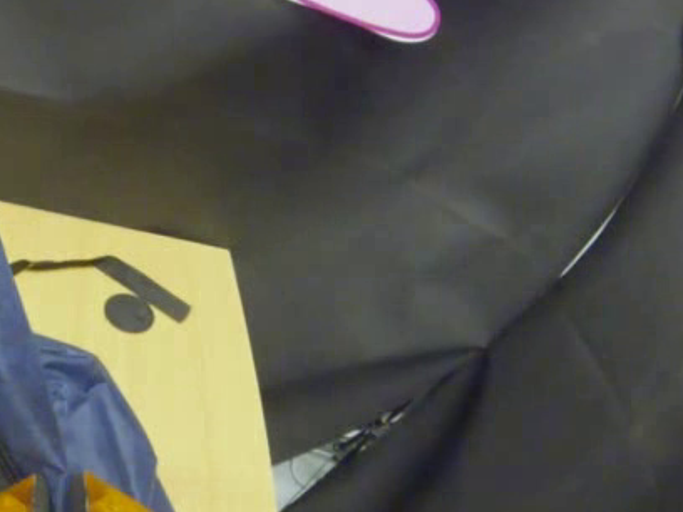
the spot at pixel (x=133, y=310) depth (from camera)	55.6 cm
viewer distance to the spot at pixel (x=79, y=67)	46.1 cm
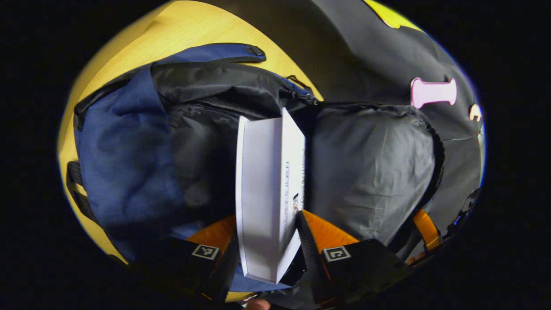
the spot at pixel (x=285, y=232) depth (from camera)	9.1 cm
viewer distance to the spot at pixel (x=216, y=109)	12.3 cm
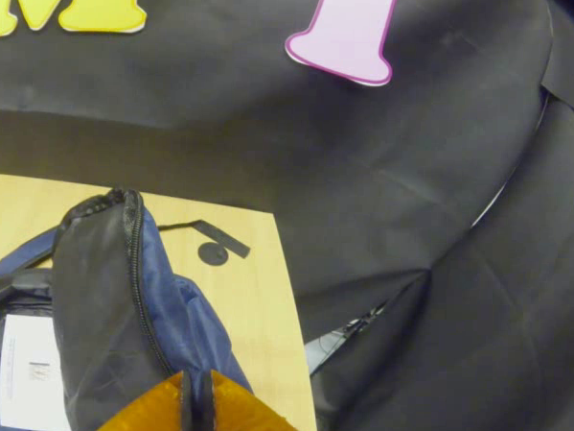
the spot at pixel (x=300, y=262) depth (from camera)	76.7 cm
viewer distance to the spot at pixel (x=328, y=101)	49.3 cm
